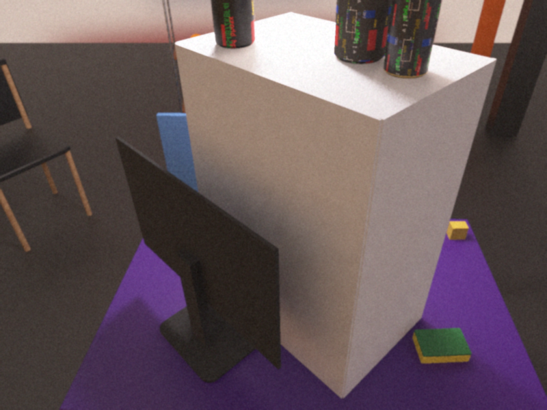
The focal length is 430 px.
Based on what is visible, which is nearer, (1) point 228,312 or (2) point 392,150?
(2) point 392,150

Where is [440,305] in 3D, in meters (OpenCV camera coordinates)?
(0.434, 0.262, 1.107)

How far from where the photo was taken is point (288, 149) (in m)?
0.68

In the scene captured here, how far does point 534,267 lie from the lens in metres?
2.11

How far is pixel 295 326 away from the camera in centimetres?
92.8

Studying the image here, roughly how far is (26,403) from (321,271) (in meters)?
1.47

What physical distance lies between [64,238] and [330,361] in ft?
6.46

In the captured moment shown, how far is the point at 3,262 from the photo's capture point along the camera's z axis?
2.23 m

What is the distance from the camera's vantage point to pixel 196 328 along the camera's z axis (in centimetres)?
100.2

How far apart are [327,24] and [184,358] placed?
2.630ft

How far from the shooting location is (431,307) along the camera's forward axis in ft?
3.62

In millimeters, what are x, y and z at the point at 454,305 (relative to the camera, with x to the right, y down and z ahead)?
(470, 260, 1108)

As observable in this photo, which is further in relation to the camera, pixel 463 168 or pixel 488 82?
pixel 463 168

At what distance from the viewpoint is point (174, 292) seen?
116.5 cm

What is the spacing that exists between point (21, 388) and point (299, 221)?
1.54 meters

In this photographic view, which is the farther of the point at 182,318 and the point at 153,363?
the point at 182,318

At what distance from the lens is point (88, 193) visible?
2.71m
